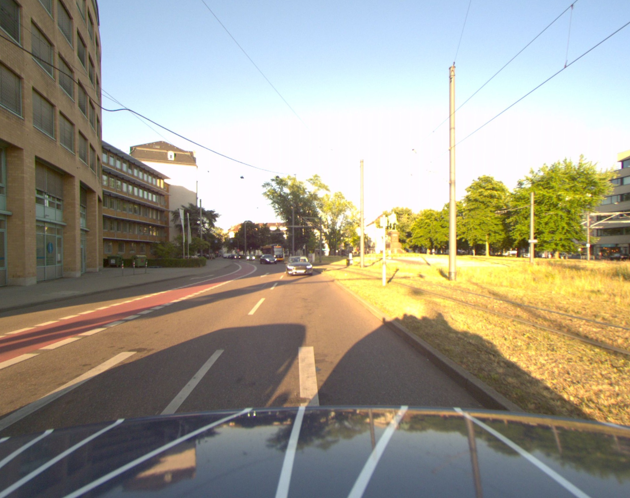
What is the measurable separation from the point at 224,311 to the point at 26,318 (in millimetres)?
5838

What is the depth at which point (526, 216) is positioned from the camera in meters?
53.0

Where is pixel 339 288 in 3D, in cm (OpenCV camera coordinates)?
(110, 185, 1402)

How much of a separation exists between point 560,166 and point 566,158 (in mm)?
2296

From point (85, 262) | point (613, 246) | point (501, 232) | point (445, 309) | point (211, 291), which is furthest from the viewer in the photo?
point (613, 246)

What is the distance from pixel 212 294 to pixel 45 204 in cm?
1290

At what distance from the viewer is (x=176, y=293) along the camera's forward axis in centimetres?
1360

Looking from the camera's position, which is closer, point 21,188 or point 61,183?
point 21,188

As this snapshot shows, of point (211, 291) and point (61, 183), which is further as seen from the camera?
point (61, 183)

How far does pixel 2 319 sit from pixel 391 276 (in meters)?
19.3

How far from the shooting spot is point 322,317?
25.9 ft

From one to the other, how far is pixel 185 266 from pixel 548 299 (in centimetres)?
3357

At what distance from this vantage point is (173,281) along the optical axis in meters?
21.0

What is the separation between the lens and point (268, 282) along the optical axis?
719 inches

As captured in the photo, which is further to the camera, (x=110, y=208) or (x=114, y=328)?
(x=110, y=208)

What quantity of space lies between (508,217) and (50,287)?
68008 millimetres

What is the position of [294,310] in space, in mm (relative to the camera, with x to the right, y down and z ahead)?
(-647, 1827, 8982)

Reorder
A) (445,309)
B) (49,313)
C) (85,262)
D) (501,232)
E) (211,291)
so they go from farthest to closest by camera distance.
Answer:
(501,232) > (85,262) > (211,291) > (49,313) > (445,309)

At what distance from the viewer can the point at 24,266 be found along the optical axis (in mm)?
14313

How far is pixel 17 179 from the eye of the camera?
14.3 metres

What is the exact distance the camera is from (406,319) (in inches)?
280

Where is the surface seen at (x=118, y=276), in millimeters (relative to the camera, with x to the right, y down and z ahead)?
(-14304, 2004, 21339)

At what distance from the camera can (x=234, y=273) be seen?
91.5 feet
